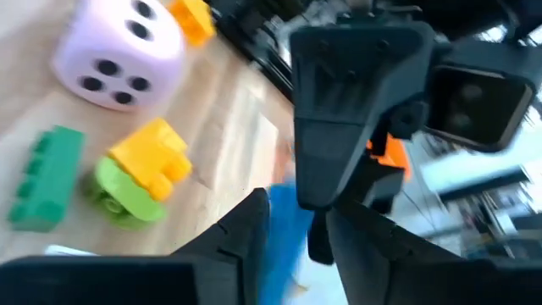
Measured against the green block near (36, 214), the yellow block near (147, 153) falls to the right in the image.
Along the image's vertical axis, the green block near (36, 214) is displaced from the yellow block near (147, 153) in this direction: down.
